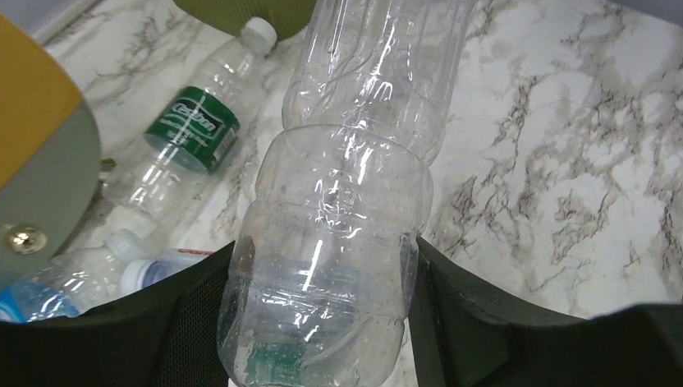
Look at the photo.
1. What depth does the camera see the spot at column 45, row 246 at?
That's 0.288 m.
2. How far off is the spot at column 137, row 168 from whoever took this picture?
The depth is 0.316 m.
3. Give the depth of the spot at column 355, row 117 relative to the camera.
About 0.122 m.
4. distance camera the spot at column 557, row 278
Estimated at 0.296 m.
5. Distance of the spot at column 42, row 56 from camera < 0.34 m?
Yes.
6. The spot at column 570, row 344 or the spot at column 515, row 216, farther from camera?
The more distant is the spot at column 515, row 216.
